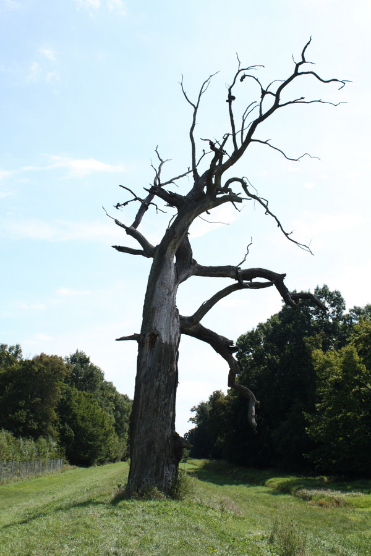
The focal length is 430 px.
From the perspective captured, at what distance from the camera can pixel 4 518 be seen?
1028cm

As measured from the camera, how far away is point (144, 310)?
10.4 meters

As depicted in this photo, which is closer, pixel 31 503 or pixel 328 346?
pixel 31 503

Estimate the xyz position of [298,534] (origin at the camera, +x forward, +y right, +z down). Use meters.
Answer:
(7.43, 1.98, 4.48)

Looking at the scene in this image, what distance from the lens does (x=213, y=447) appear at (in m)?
67.1

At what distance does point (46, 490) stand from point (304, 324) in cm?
3070

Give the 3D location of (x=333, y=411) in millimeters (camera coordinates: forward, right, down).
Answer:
(29594, 10309, 9276)

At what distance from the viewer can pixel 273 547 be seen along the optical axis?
20.7 feet

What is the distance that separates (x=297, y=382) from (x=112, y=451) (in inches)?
1469

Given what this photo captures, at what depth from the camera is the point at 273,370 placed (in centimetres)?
4494

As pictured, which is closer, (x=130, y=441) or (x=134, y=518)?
(x=134, y=518)

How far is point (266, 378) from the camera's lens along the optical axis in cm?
4412

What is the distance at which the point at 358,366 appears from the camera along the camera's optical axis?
2919 centimetres

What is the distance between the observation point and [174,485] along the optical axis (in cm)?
884

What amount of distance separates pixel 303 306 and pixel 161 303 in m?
36.9

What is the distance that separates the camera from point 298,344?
44.4m

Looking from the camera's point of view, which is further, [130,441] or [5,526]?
[130,441]

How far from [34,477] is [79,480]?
752cm

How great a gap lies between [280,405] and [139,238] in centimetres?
3532

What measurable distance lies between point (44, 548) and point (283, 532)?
4.01 meters

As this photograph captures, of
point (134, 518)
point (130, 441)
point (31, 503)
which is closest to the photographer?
point (134, 518)

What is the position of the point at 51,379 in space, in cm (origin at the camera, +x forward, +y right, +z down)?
(4809, -1514, 1151)

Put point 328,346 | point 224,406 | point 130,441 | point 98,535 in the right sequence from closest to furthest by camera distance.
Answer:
point 98,535, point 130,441, point 328,346, point 224,406
